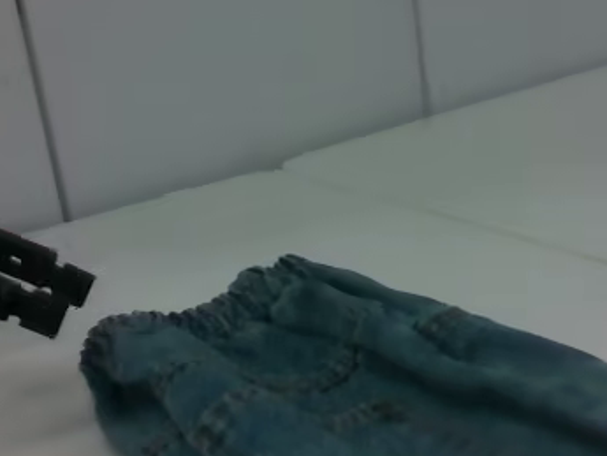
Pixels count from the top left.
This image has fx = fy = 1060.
the waist at (182, 335) depth value: 560 mm
the shorts at (444, 451) depth (from camera): 454 mm
farther item, point (203, 279) vs point (58, 185): point (58, 185)
point (458, 345) camera range: 508 mm
depth of point (319, 416): 498 mm
point (361, 99) z-depth: 1026 mm
range to point (134, 147): 920 mm
straight-line distance the waist at (182, 335) to point (319, 416): 99 mm
